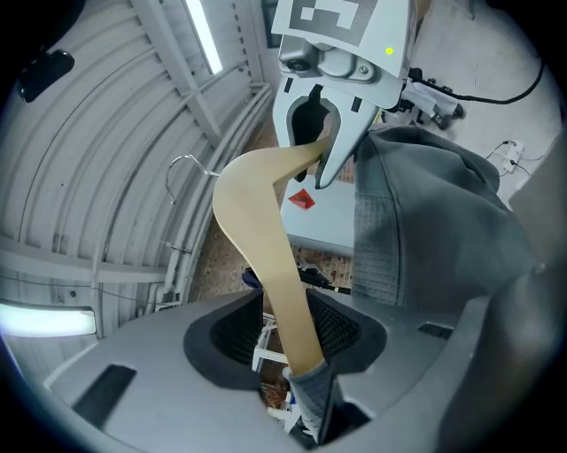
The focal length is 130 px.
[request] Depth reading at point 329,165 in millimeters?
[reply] Approximately 117 millimeters.
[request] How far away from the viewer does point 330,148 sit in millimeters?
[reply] Approximately 108 millimeters.
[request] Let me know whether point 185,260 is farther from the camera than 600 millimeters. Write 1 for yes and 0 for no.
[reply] 1
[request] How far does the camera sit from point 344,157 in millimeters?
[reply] Approximately 106 millimeters.
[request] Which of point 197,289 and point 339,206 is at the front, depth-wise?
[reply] Point 339,206.
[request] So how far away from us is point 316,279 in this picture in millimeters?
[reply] Approximately 960 millimeters.
